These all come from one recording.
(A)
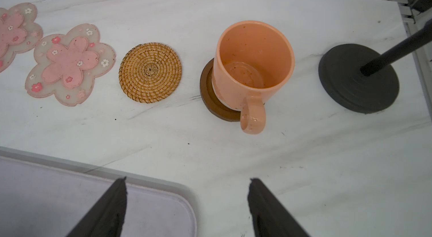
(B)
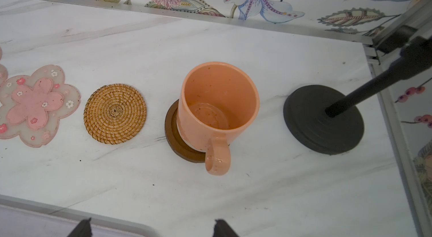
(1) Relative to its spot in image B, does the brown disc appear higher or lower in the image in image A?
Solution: higher
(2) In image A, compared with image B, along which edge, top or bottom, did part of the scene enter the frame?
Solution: bottom
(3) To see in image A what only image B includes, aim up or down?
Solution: up
